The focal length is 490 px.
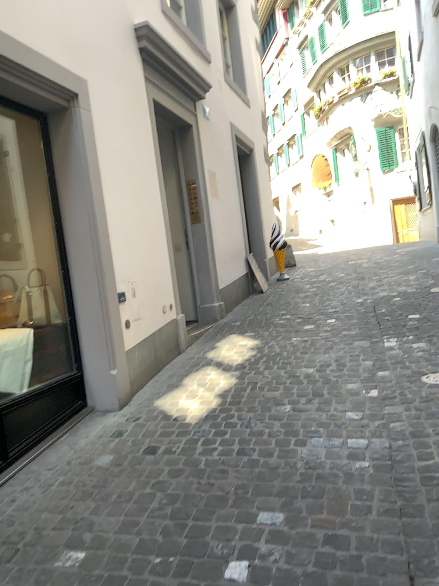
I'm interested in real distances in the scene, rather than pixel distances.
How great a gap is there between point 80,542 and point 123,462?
2.04 ft

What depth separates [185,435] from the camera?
9.27 feet

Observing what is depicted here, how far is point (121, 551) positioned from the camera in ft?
6.25

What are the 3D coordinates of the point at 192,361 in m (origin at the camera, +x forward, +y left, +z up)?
(4.20, 0.24, -0.61)

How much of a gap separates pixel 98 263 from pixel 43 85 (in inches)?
45.5

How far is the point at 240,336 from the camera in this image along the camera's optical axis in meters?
4.85

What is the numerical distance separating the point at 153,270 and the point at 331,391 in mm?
1848

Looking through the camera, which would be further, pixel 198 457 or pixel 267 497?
pixel 198 457

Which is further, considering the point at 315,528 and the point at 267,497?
the point at 267,497

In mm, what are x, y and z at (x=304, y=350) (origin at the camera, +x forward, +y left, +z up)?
(4113, -705, -496)

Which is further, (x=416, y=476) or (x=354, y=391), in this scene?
(x=354, y=391)

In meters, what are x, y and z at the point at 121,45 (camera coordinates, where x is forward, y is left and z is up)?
(3.97, 0.81, 1.99)

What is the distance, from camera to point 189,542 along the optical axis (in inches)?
75.1

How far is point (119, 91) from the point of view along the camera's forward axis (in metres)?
3.88

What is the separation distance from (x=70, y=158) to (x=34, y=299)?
103 centimetres

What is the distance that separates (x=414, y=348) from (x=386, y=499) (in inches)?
74.2

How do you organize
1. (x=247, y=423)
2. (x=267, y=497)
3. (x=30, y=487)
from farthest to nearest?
(x=247, y=423)
(x=30, y=487)
(x=267, y=497)

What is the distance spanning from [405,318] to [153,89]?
318 centimetres

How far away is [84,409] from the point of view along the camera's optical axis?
338 centimetres

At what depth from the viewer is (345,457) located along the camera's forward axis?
7.73 ft

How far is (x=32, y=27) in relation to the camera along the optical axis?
2.89 m

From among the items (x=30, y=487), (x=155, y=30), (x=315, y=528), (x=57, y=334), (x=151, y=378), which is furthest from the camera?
(x=155, y=30)

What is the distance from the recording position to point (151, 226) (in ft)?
13.6
